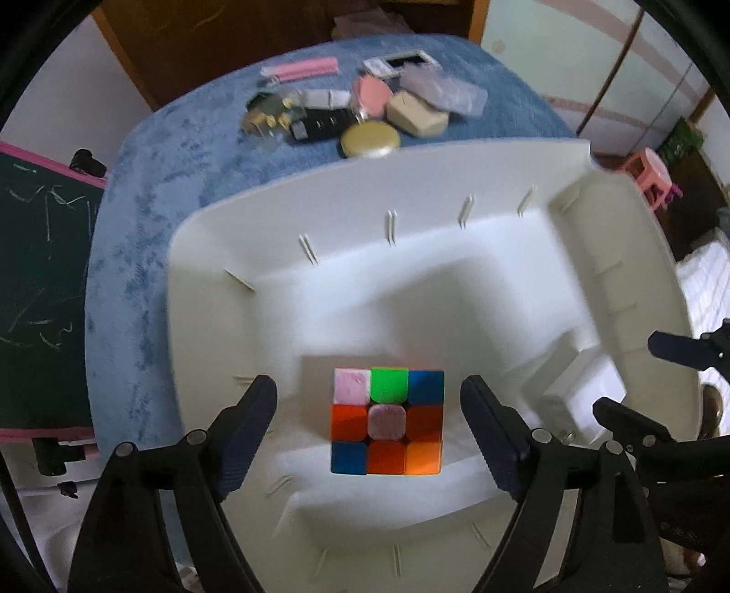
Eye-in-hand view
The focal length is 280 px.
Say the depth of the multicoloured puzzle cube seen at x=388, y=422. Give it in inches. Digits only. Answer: 4.8
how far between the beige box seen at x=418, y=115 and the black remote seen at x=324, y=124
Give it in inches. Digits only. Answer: 3.4
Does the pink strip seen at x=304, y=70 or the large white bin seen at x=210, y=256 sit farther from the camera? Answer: pink strip
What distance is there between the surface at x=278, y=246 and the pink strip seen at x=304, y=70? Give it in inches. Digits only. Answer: 11.0
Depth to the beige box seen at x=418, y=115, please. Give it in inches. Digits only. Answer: 8.5
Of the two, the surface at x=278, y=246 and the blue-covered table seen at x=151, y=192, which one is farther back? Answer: blue-covered table seen at x=151, y=192
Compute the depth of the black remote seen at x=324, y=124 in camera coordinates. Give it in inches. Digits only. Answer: 8.5
